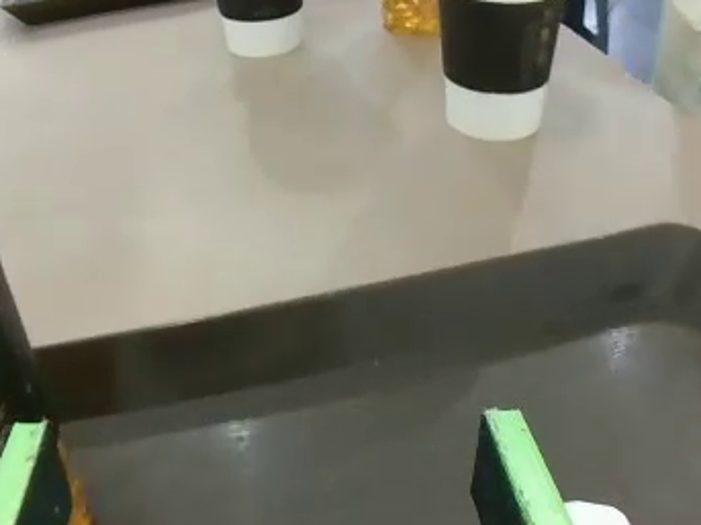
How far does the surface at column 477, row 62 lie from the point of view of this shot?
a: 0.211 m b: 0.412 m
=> b
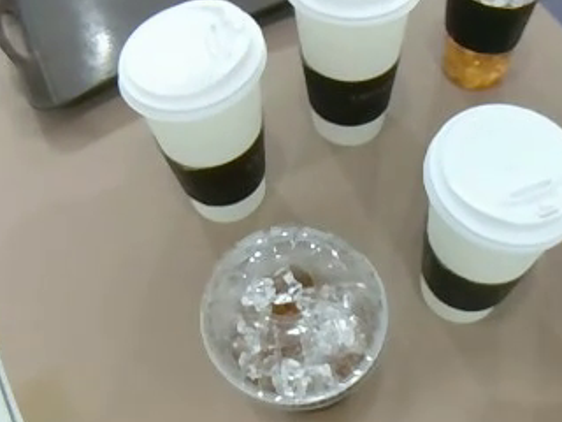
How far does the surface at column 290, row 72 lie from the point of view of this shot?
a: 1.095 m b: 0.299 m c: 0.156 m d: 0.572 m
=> d
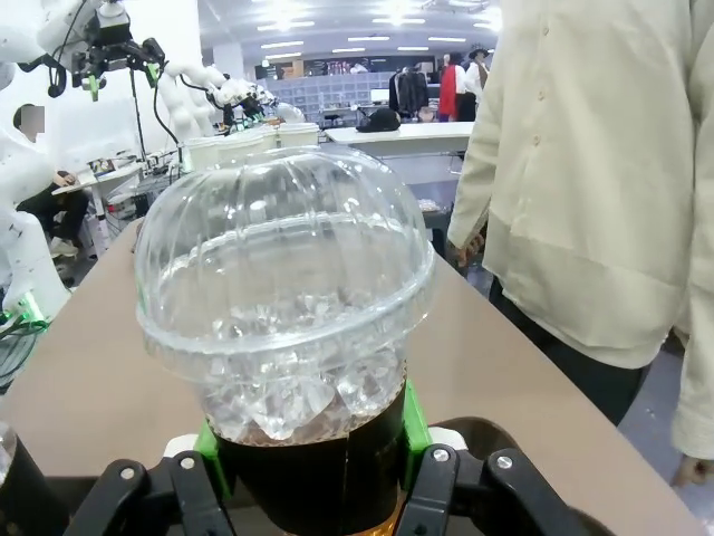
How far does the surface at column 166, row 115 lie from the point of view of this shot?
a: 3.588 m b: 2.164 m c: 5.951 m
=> b
